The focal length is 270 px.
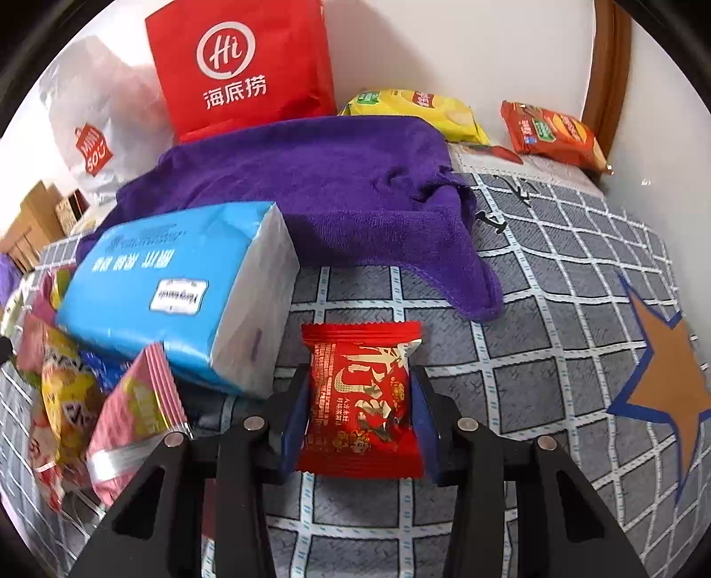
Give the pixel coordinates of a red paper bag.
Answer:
(240, 66)

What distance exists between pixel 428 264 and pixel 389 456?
10.3cm

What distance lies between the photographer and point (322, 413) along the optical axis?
9.2 centimetres

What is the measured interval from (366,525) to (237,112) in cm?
41.9

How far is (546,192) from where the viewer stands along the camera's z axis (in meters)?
0.211

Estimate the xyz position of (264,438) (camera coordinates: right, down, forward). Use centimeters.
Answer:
(-2.9, 4.0, 7.0)

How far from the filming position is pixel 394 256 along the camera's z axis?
0.514 ft

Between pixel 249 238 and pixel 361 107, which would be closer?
pixel 249 238

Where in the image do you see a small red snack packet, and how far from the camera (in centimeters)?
(361, 400), 9.3 centimeters

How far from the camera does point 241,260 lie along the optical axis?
0.098 meters

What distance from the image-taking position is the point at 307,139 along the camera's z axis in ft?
0.885

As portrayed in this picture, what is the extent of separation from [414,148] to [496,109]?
27.5 centimetres

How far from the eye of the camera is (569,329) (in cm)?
13.0

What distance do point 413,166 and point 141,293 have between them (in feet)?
0.677

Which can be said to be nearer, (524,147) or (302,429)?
(302,429)

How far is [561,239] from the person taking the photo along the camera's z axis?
6.93 inches

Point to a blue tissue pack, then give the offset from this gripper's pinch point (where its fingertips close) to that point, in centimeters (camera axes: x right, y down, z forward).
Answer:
(177, 289), offset (-7.3, -4.1, -4.0)

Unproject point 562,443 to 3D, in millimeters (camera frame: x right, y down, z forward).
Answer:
(98, 69, 93)

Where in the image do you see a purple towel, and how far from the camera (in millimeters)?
(337, 190), 211 millimeters

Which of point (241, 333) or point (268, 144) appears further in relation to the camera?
point (268, 144)

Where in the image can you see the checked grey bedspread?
[555, 337]

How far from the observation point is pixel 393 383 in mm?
97
